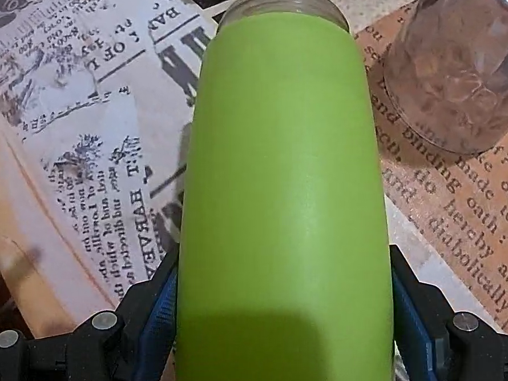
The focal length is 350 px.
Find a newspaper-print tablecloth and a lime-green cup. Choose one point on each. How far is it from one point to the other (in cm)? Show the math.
Newspaper-print tablecloth: at (75, 61), depth ≈ 17.4 cm
Lime-green cup: at (286, 221), depth ≈ 8.5 cm
Difference in the image plane ≈ 14.1 cm
Depth difference = 17.4 - 8.5 = 8.9 cm
Straight-line distance = √(difference in the image plane² + depth difference²) = √(14.1² + 8.9²) = 16.7 cm
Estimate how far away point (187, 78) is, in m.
0.17
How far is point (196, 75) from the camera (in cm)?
16.8
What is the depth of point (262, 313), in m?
0.08
